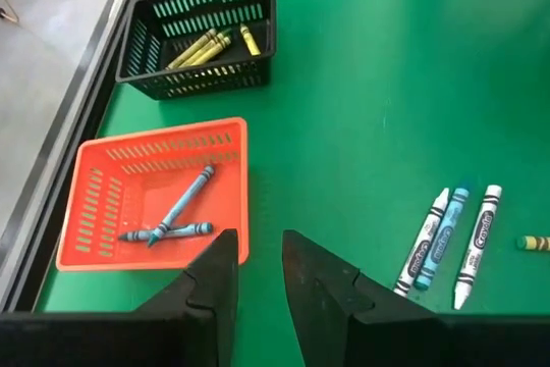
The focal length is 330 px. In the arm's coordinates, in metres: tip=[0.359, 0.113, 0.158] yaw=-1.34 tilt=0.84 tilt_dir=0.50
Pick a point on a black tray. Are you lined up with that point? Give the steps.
Black tray: pixel (198, 71)
Where the gripper would land, going straight down: (306, 300)
Offset right in the picture ≈ -0.075 m
Offset up in the picture ≈ 0.200 m
Picture right, in the arm's axes = (cos(yaw), sin(yaw)) = (cos(-1.34), sin(-1.34)) = (0.229, -0.973)
Picture up, in the arm's axes = (-sin(yaw), cos(yaw)) = (0.973, 0.229)
Move = offset right × picture right + offset up × picture up = -0.075 × (0.229, -0.973) + 0.200 × (0.973, 0.229) = (0.177, 0.119) m
Target = tip + move = (0.359, 0.113) + (0.177, 0.119) = (0.536, 0.232) m
Length of the move = √(0.177² + 0.119²) = 0.213 m
Lined up (within 0.02 m)? 0.213 ≥ 0.02, so no
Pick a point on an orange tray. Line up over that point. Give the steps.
Orange tray: pixel (101, 209)
Where the gripper would land, going straight down: (306, 300)
Offset right in the picture ≈ -0.172 m
Offset up in the picture ≈ 0.081 m
Picture right, in the arm's axes = (cos(yaw), sin(yaw)) = (cos(-1.34), sin(-1.34)) = (0.229, -0.973)
Picture up, in the arm's axes = (-sin(yaw), cos(yaw)) = (0.973, 0.229)
Move = offset right × picture right + offset up × picture up = -0.172 × (0.229, -0.973) + 0.081 × (0.973, 0.229) = (0.039, 0.186) m
Target = tip + move = (0.359, 0.113) + (0.039, 0.186) = (0.398, 0.299) m
Length of the move = √(0.039² + 0.186²) = 0.190 m
Lined up before moving (within 0.02 m)? 0.190 ≥ 0.02, so no
